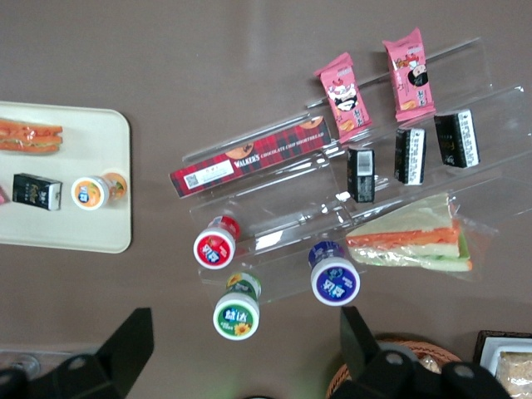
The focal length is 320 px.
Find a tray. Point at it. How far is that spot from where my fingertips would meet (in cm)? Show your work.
Where the fingertips would meet: pixel (249, 310), depth ≈ 15.5 cm
Tray: pixel (92, 159), depth ≈ 57.9 cm
Forward = object depth - fingertip depth = 57.9 - 15.5 = 42.4 cm
Right of the fingertips ≈ -31.2 cm
Down from the fingertips ≈ -12.8 cm
Straight-line distance = √(forward² + right² + down²) = √(42.4² + (-31.2)² + (-12.8)²) = 54.2 cm
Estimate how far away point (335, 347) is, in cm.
64.0
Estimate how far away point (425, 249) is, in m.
0.350
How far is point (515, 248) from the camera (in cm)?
58.3
